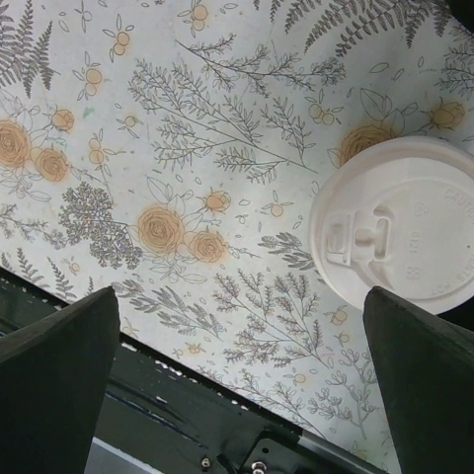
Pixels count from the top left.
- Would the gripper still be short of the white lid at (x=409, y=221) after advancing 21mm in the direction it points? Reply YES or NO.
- YES.
